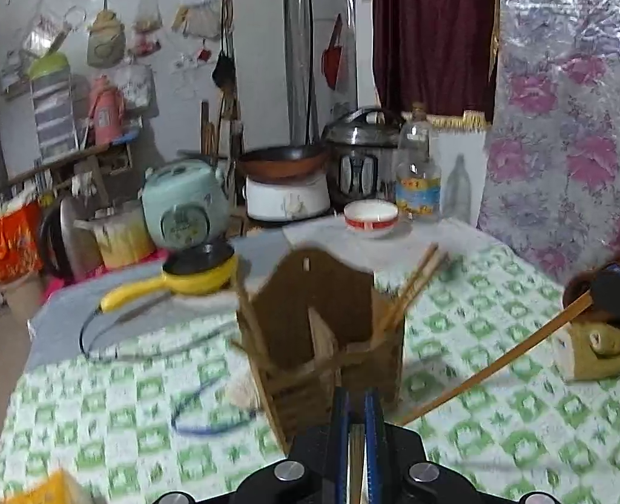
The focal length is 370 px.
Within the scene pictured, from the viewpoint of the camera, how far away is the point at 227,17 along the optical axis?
191.6 cm

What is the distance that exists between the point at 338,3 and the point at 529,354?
2416 millimetres

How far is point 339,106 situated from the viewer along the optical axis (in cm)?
241.0

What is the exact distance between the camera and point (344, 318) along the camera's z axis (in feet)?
1.235

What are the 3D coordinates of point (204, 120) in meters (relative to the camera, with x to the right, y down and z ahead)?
(-0.688, -0.851, 2.232)

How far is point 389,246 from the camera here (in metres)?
0.774

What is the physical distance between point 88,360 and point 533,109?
3.067 ft

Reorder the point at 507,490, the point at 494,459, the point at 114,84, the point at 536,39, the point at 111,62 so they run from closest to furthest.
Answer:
1. the point at 507,490
2. the point at 494,459
3. the point at 536,39
4. the point at 114,84
5. the point at 111,62

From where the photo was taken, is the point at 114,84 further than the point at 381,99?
Yes

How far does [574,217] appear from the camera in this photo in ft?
1.989

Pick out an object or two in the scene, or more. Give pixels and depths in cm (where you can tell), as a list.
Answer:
- chopstick [355,477]
- brown wooden utensil holder [323,326]: 33.3 cm
- yellow pan [186,274]: 66.0 cm
- bottle [417,169]: 84.3 cm
- blue cord [209,431]

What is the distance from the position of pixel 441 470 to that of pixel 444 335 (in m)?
0.455

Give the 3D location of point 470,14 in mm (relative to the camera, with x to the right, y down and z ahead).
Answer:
(333, -558, 664)

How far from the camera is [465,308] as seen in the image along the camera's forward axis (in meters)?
0.545

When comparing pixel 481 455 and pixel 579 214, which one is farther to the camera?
pixel 579 214

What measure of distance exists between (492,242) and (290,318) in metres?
0.630

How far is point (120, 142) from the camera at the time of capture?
1747mm

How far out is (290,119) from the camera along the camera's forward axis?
2.261m
